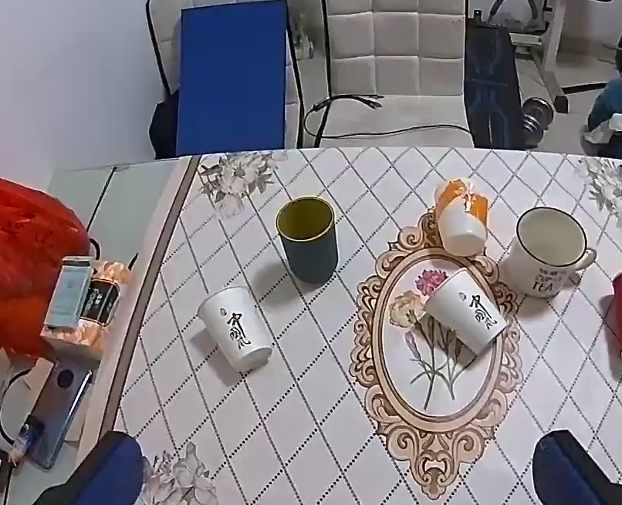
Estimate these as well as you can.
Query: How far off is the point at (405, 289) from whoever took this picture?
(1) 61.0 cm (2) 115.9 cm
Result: 1
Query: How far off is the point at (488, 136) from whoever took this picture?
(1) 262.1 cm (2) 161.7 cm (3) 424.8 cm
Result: 2
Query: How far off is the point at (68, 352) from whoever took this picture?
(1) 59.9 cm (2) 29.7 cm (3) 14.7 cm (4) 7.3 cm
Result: 1
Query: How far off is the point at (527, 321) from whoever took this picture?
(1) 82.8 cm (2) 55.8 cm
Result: 2
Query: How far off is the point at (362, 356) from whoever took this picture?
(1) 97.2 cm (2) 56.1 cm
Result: 2
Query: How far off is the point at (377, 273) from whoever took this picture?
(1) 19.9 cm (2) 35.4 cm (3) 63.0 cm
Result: 3
